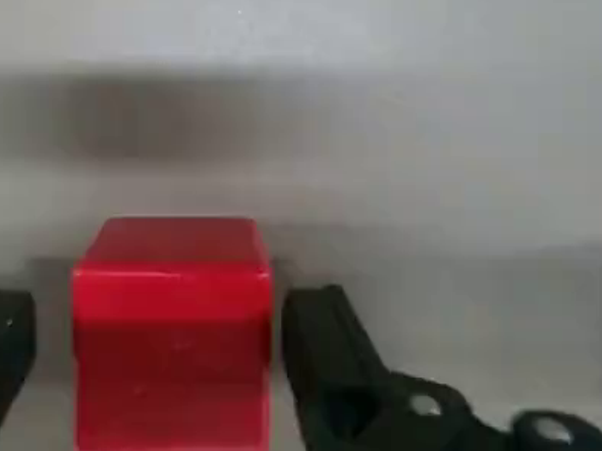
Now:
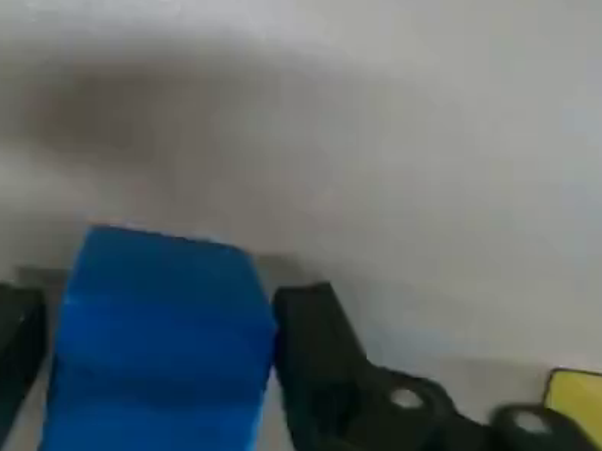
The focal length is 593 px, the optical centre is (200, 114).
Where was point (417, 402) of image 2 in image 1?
on the gripper
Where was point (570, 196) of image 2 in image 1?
out of view
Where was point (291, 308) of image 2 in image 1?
on the gripper
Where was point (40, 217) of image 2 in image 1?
[598, 248]
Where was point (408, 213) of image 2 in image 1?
out of view
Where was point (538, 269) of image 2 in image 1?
out of view
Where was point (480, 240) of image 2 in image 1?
out of view
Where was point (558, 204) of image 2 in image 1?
out of view
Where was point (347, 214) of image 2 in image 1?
out of view
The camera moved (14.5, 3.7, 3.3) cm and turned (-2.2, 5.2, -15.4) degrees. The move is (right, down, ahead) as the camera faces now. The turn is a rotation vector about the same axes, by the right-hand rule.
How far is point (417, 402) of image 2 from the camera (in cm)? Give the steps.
Match in image 1: it moves with the camera, so can't triangulate
Depth by eye ~ 9.5 cm
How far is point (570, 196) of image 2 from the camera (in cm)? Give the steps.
Match in image 1: out of view, so can't triangulate
Depth by eye ~ 18.5 cm
